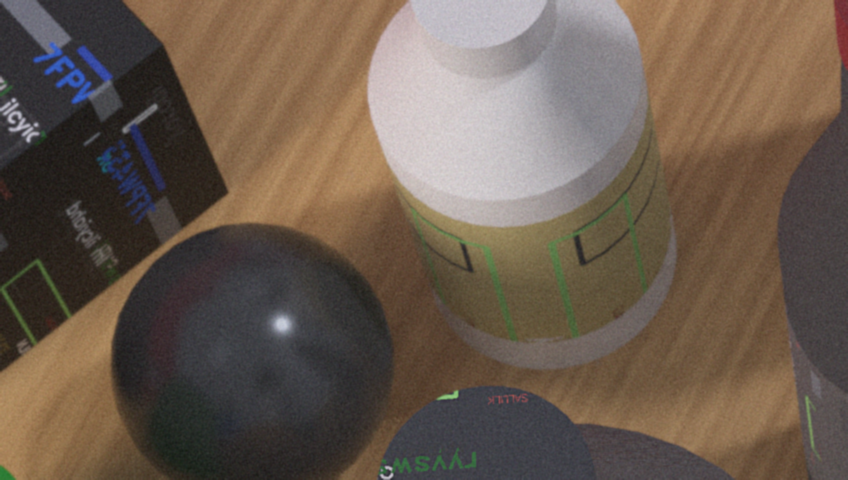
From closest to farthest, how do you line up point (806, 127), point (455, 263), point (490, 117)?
1. point (490, 117)
2. point (455, 263)
3. point (806, 127)

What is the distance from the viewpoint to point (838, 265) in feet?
2.058

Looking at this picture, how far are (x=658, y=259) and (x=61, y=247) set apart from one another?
14.4 centimetres

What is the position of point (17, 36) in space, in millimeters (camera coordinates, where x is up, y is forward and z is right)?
(48, 775, -95)

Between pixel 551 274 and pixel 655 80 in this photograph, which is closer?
pixel 551 274

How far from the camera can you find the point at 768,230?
2.648 ft

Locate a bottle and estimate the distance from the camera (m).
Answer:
(527, 172), 0.718 m

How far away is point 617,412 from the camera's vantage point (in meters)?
0.791

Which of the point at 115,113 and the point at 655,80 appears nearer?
the point at 115,113

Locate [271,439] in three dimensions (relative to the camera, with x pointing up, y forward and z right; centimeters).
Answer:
(-4.5, 74.6, -3.4)

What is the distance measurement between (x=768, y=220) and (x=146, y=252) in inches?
6.12

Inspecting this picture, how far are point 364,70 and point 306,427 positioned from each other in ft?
0.430

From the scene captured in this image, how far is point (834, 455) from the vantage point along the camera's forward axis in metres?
0.696

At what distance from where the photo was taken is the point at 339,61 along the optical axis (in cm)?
84.8

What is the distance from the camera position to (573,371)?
798mm

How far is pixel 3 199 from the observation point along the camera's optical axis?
0.769 metres

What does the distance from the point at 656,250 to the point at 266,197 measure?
0.358 ft

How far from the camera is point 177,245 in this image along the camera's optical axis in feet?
2.522
